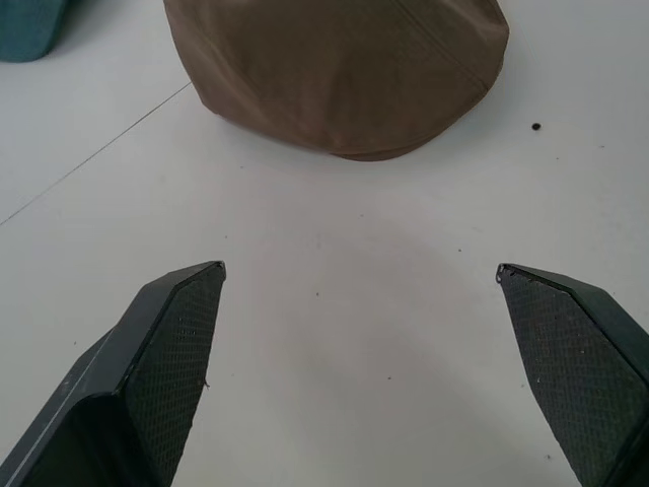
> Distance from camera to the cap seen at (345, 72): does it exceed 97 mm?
Yes.
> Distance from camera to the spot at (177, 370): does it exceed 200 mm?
No.
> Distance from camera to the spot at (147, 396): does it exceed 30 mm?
Yes.
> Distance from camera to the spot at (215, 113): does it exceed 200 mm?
Yes.
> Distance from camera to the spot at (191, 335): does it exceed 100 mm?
No.
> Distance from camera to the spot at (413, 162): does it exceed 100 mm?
Yes.
